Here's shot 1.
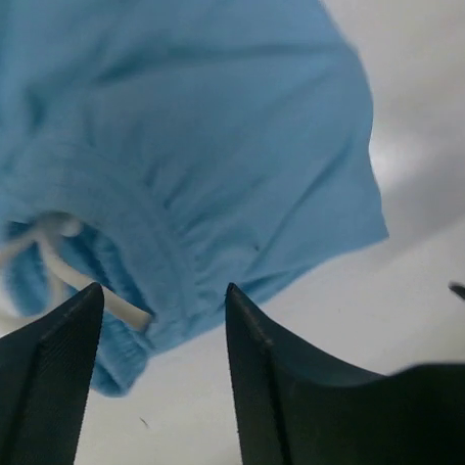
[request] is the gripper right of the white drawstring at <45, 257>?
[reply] yes
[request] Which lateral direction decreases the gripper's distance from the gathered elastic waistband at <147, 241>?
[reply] left
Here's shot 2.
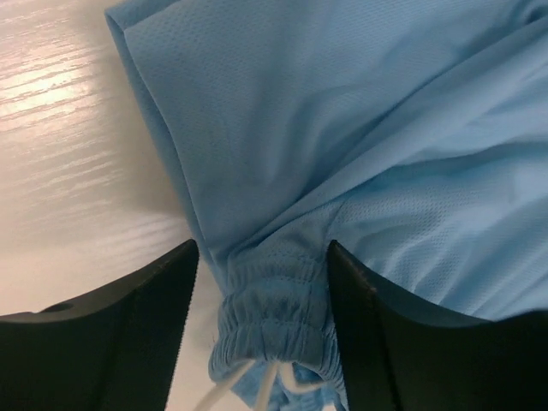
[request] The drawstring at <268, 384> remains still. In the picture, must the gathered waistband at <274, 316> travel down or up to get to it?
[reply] down
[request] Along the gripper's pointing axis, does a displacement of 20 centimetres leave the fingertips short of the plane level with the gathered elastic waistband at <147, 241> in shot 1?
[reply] no
